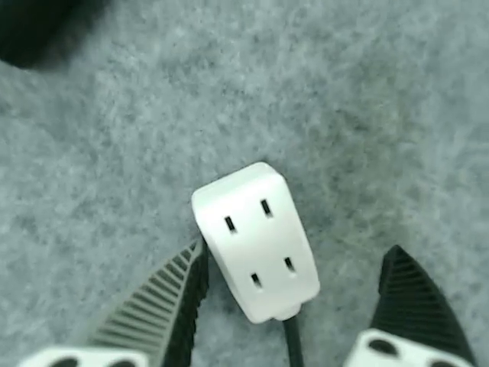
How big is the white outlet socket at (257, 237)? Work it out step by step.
True span ≈ 5.4 cm
Opposite edges: (229, 175), (293, 315)
Apparent span = sqrt((293 - 229)^2 + (315 - 175)^2) = 154 px
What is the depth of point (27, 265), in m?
0.117
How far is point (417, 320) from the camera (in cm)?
8.1
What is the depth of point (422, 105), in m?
0.138
